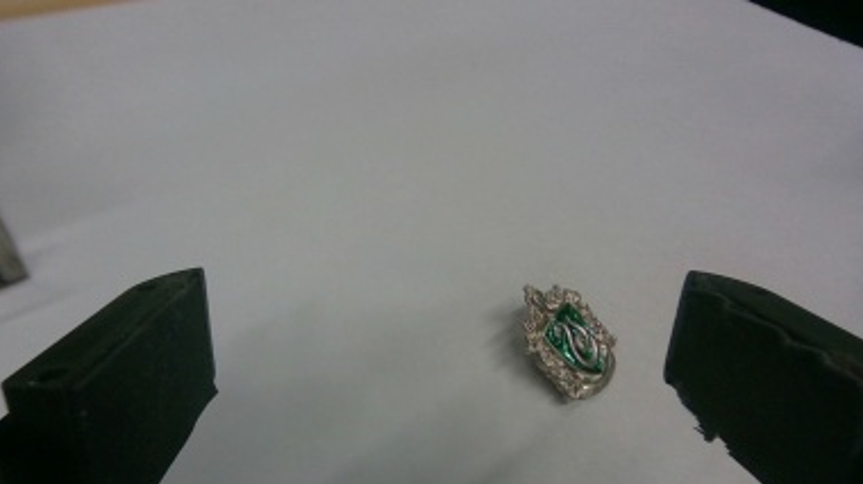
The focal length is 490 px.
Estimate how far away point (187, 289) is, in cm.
8.1
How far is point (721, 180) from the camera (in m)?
0.239
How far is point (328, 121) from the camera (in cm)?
23.1
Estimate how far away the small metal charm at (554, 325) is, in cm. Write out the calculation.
True size ~ 3.8 cm
Opposite edges: (525, 290), (603, 385)
Size in the image = sqrt((603 - 525)**2 + (385 - 290)**2) = 123 px
Depth = focal length * true size / size in the image = 490 * 3.8 / 123 = 15.1 cm
